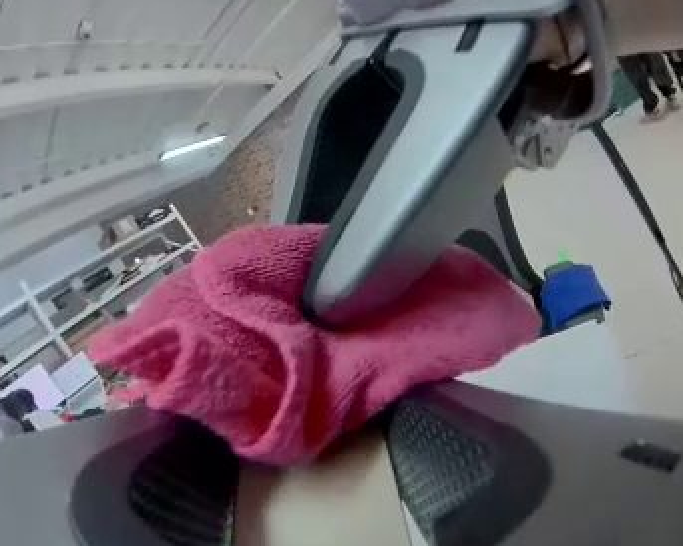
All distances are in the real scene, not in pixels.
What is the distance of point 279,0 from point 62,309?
14.807ft

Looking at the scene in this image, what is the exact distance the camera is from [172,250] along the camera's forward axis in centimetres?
344.0

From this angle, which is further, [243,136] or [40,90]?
[243,136]

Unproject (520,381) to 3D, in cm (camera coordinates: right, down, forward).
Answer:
(24.6, 15.4, 38.6)

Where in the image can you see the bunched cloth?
(293, 347)

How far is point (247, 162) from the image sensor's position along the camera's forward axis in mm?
4656

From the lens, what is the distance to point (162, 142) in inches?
136.90

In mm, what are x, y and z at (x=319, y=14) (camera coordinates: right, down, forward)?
(-203, -3265, 2968)

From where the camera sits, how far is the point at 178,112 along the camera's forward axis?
3.06 metres

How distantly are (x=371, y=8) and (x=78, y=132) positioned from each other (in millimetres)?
3371

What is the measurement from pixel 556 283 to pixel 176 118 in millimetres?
4152

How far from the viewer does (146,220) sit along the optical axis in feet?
9.90

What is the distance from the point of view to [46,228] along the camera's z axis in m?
2.45

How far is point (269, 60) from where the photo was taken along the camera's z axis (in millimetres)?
3412

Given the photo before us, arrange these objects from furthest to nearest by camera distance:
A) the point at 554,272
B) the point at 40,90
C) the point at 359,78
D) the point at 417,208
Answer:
the point at 40,90
the point at 554,272
the point at 359,78
the point at 417,208

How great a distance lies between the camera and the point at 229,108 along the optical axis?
3.89 metres

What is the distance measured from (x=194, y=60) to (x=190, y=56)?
10.1 centimetres

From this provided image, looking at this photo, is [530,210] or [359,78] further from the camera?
[530,210]
